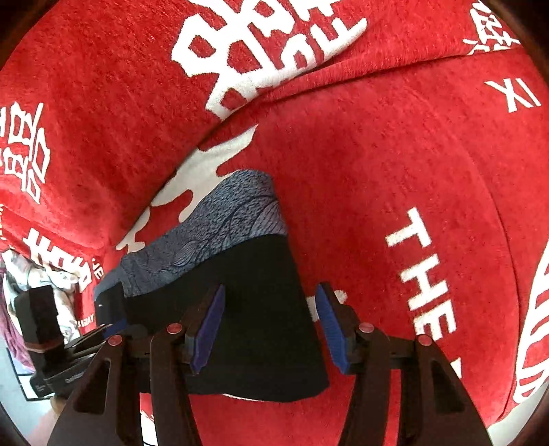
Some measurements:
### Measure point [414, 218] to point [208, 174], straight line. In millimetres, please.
Approx. 224 mm.

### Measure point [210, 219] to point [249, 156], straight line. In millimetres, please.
Approx. 89 mm.

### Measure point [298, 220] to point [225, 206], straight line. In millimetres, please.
Approx. 61 mm.

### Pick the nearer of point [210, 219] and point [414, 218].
Point [414, 218].

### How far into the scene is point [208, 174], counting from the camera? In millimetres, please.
Approx. 245 mm.

